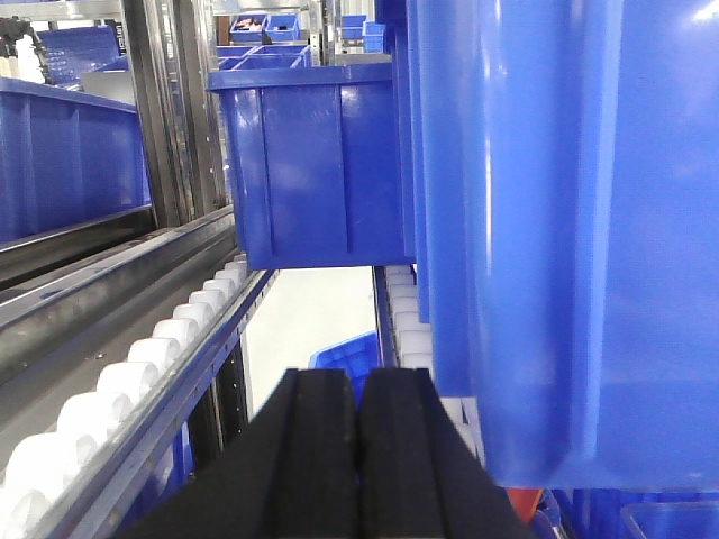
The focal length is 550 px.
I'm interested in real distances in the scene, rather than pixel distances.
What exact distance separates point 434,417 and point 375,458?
0.01m

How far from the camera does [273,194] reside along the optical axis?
515 millimetres

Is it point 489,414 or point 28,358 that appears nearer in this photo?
point 489,414

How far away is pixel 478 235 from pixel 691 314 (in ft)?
0.23

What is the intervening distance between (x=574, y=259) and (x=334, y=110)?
37.0 centimetres

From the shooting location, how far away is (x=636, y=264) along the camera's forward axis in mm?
163

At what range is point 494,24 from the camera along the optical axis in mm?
140

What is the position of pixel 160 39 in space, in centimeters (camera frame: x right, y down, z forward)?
(-27.2, -29.7, 81.2)

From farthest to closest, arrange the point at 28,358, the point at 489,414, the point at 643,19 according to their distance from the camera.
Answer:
1. the point at 28,358
2. the point at 489,414
3. the point at 643,19

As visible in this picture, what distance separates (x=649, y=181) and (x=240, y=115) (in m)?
0.38

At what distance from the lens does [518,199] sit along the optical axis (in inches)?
6.16

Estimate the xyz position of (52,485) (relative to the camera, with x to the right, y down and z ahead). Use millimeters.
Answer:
(-135, 111, 255)

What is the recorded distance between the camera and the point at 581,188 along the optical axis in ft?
0.50

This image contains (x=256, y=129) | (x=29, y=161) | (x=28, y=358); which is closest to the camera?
(x=28, y=358)

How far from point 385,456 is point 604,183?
105mm

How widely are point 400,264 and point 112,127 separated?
56.0cm

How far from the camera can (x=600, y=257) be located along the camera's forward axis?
155mm

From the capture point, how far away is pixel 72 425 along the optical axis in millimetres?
281

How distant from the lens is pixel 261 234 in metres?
0.53

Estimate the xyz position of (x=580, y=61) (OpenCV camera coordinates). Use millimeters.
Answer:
(59, -46, 141)

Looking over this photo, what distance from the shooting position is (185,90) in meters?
0.86

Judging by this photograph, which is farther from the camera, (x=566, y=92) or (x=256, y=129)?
(x=256, y=129)

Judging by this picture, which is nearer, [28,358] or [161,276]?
[28,358]
